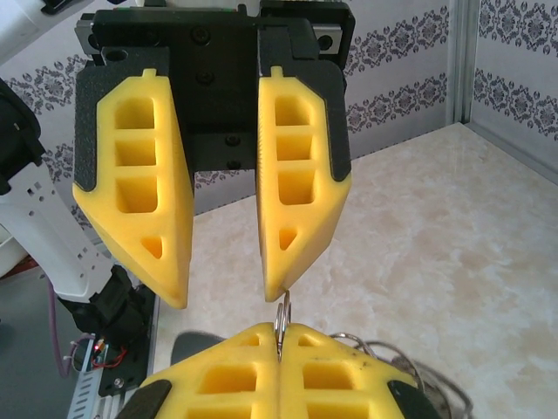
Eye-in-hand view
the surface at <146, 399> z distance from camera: 5.8 centimetres
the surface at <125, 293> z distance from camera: 51.9 centimetres
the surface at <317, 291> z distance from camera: 53.6 centimetres
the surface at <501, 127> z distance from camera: 70.1 centimetres
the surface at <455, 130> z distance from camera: 75.1 centimetres
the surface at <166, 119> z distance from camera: 9.9 centimetres
